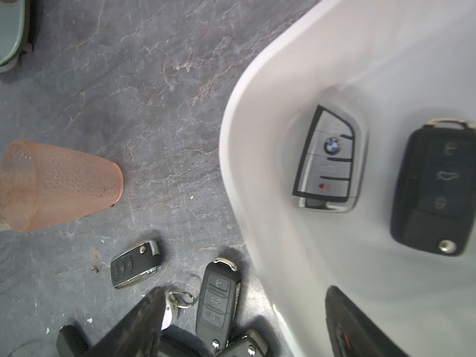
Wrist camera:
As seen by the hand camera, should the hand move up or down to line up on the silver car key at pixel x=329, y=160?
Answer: up
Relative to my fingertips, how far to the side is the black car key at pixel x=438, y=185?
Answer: 10.3 cm right
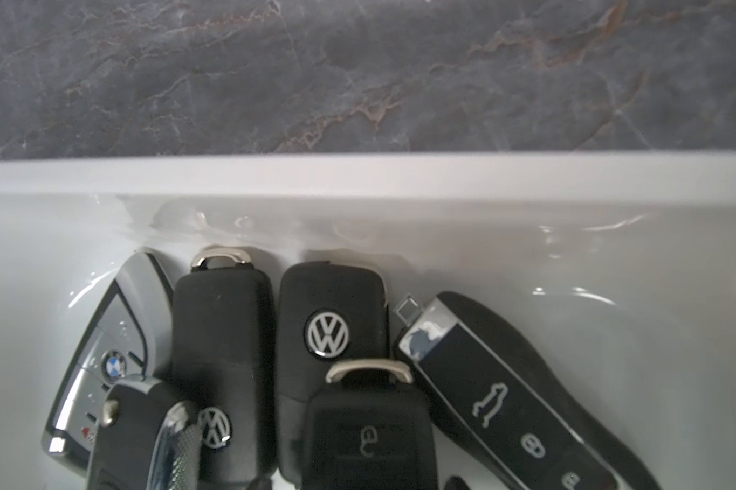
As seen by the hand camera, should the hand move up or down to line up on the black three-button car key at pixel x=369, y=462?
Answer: up
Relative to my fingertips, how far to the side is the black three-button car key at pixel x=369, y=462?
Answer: 0.2 cm right
